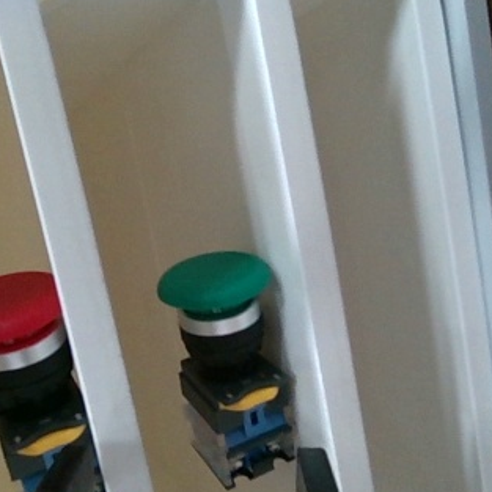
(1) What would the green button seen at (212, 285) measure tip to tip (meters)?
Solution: 0.036
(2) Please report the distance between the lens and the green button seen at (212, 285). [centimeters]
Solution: 20.1
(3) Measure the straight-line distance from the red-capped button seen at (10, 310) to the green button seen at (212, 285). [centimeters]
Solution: 6.4
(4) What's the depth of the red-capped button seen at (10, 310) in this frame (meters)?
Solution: 0.170
